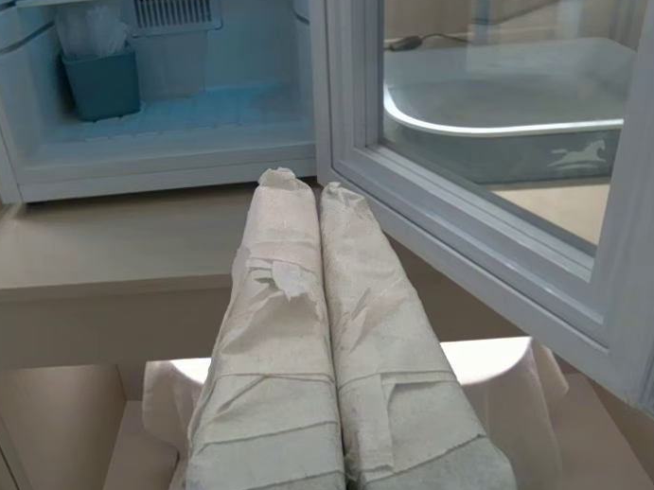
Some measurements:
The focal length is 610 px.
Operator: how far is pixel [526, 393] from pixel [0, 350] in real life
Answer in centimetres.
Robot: About 63.6 cm, straight-line.
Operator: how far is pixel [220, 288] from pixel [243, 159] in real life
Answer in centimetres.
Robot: About 16.1 cm, straight-line.
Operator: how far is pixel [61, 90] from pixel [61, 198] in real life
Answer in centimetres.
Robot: About 15.5 cm, straight-line.
